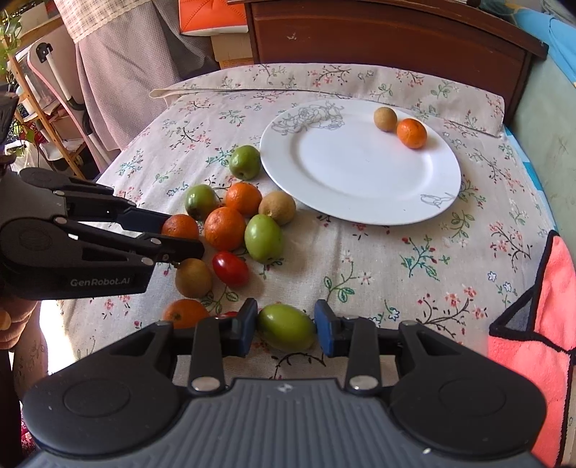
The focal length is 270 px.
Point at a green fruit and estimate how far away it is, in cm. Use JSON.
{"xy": [286, 331], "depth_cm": 12.7}
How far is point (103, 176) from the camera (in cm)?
29.2
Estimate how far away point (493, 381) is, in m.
0.046
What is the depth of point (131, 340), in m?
0.071
